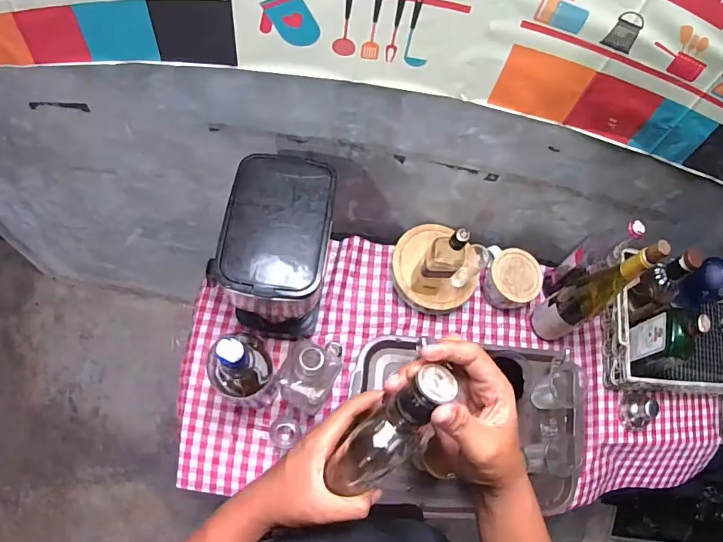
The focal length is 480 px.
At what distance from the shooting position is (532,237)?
2.792 feet

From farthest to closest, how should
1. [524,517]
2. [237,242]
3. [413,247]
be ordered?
[413,247], [237,242], [524,517]

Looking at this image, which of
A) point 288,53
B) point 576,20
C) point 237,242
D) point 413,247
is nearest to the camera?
point 576,20

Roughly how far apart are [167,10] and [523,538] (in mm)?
644

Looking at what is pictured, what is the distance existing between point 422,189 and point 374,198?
83 millimetres

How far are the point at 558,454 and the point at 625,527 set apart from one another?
0.90 m

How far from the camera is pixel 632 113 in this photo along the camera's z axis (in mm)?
516

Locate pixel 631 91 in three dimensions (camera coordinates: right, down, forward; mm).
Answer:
(334, -222, 486)

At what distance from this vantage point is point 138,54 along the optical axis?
1.685 feet

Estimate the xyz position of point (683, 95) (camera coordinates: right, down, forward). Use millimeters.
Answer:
(401, -219, 459)

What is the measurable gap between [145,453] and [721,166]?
5.003ft

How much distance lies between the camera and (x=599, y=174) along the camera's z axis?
634 mm

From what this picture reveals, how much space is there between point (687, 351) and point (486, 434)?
1.793 feet

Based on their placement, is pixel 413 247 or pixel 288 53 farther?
pixel 413 247

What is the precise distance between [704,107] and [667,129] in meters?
0.07

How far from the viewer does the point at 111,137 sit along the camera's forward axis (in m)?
0.69

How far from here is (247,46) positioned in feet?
1.66

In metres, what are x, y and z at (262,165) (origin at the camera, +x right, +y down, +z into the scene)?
(-0.130, -0.140, 0.609)

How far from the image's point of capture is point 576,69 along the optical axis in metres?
0.48

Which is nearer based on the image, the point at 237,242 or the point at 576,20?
the point at 576,20

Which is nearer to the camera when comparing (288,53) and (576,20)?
(576,20)

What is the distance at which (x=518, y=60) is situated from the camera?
0.48m

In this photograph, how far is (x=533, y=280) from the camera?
0.81 meters
